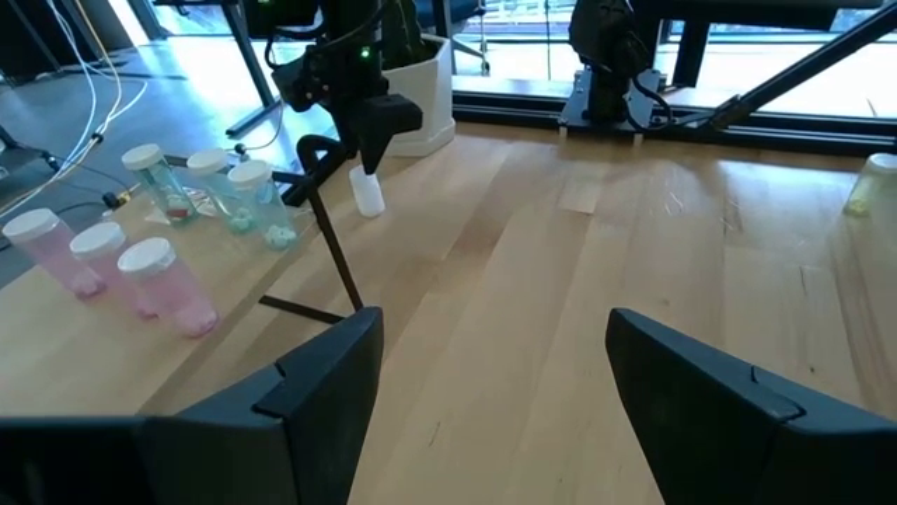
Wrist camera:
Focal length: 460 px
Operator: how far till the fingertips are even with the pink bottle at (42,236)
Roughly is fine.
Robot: about 17 cm
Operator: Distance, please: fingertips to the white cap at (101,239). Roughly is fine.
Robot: about 26 cm
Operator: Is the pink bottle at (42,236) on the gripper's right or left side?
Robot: left
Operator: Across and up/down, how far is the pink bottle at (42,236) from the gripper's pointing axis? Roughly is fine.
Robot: 27 cm to the left / 3 cm down
